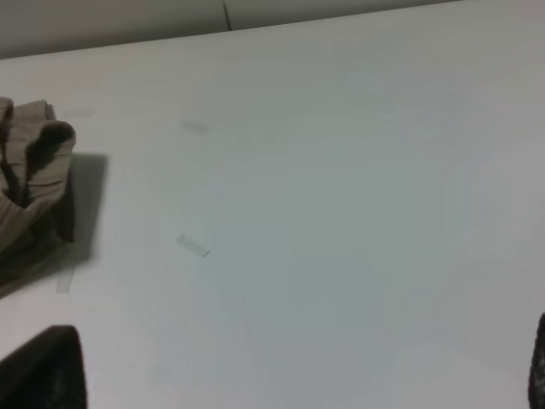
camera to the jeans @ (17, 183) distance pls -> Looks like 46.4 centimetres.
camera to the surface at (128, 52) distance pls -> Looks like 68.2 centimetres.
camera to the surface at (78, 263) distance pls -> Looks like 48.7 centimetres.
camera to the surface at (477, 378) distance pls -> Looks like 38.0 centimetres.
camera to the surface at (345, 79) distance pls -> Looks like 60.3 centimetres.
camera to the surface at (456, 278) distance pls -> Looks like 43.2 centimetres.
